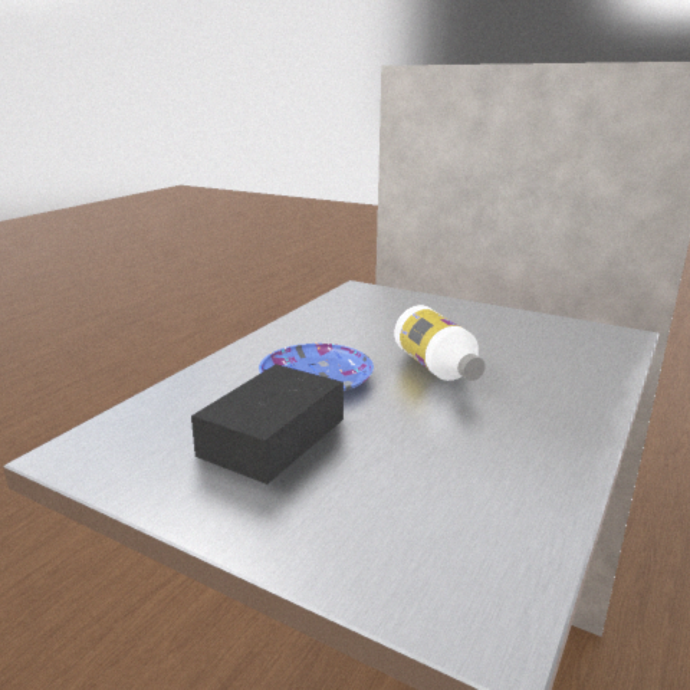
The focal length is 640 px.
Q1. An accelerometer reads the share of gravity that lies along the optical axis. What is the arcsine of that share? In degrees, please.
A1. 23 deg

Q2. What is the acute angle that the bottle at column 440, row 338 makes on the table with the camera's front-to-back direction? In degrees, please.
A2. 23 deg

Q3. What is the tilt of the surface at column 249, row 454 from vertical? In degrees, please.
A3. 0 deg

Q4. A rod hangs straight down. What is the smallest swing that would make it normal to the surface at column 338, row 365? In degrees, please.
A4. 2 deg

